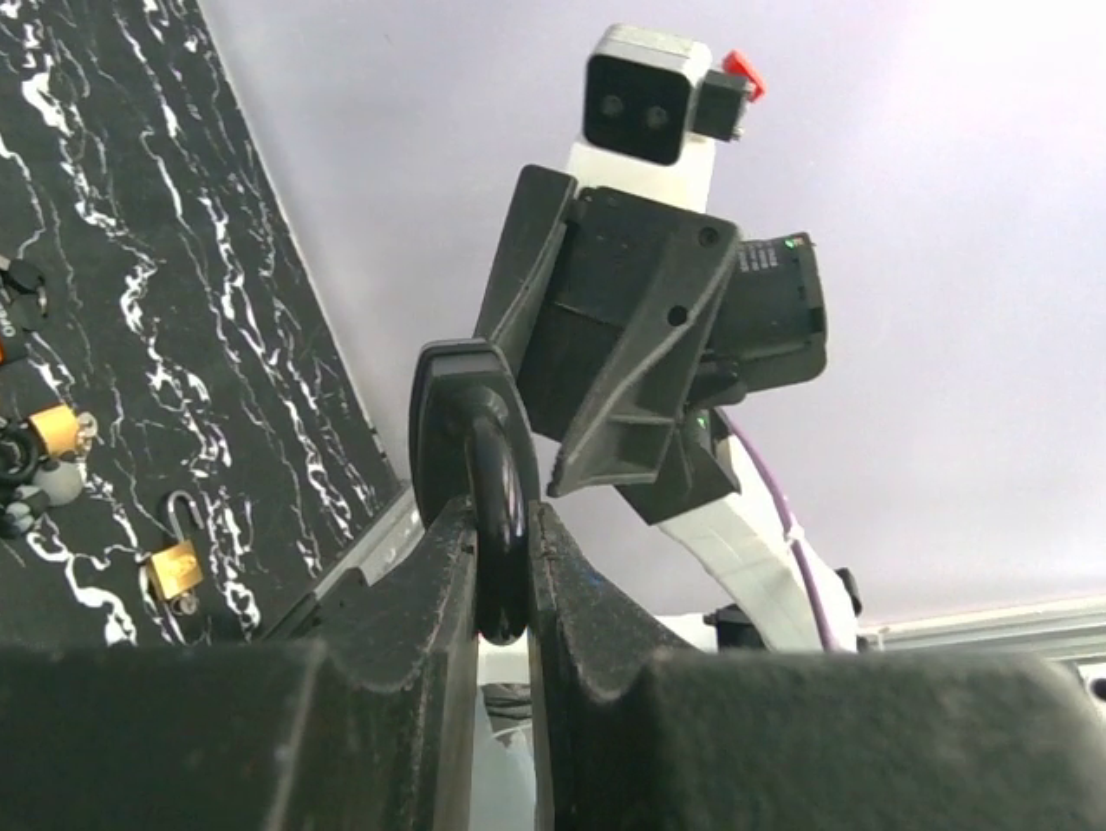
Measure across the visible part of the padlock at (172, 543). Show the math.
True size ≈ 8.3 cm
Endpoints: (171, 493), (175, 613)
Size in the image = √((175 - 171)² + (613 - 493)²) = 120 px
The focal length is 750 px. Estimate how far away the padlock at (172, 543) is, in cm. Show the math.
Depth = focal length · true size / size in the image = 750 · 8.3 / 120 = 51.9 cm
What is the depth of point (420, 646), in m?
0.074
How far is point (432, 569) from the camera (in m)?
0.101
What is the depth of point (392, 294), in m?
0.812
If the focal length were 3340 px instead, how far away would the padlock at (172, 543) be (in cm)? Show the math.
Depth = focal length · true size / size in the image = 3340 · 8.3 / 120 = 231.0 cm
